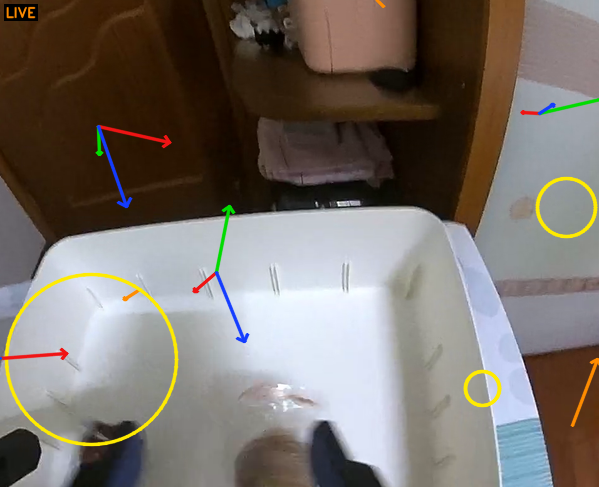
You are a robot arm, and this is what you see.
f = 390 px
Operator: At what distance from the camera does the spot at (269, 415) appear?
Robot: The camera is 26.1 cm from the spot at (269, 415).
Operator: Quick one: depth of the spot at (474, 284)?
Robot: Maybe 33.6 cm.
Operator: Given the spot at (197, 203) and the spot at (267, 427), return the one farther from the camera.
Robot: The spot at (197, 203) is the farther one.
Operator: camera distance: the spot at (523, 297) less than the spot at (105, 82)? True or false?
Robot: True.
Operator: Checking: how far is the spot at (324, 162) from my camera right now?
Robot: About 79.6 cm.
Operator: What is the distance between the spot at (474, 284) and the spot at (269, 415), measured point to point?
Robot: 22.2 cm
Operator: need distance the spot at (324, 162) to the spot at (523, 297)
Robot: Straight line: 52.2 cm.
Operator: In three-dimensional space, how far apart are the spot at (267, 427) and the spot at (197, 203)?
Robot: ~116.1 cm
